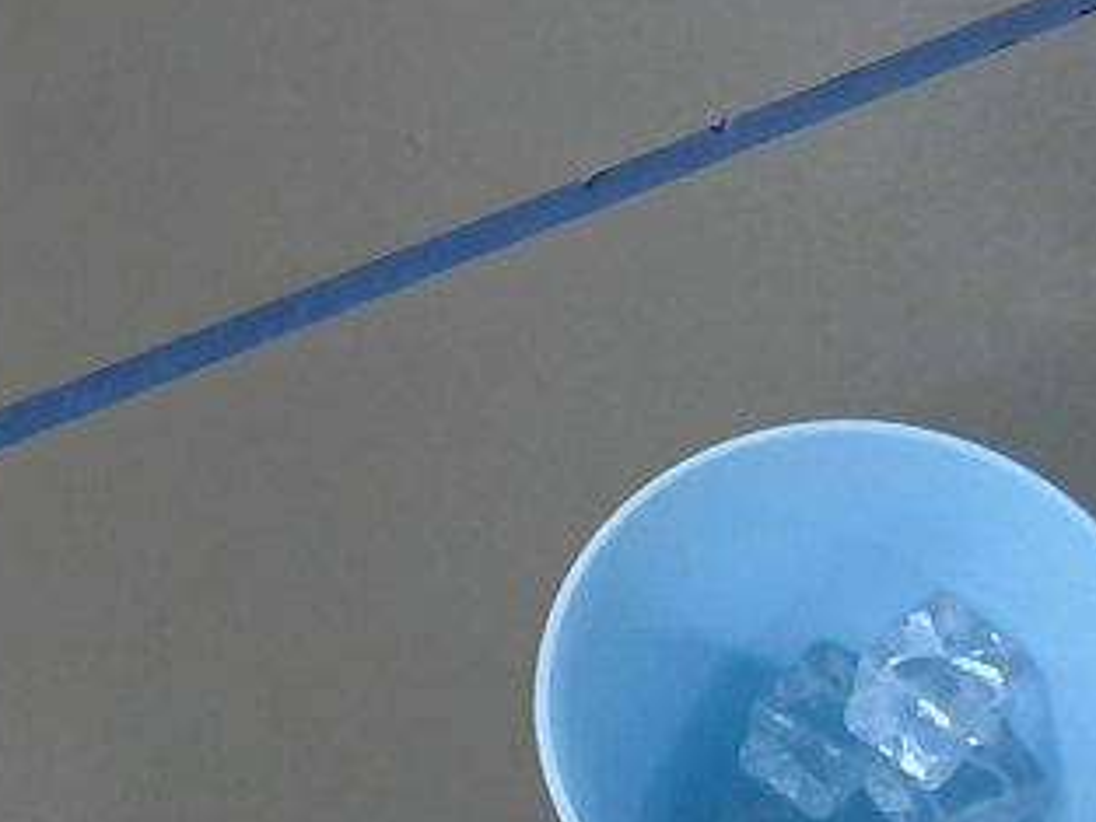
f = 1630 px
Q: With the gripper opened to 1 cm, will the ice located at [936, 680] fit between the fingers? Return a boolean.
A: false
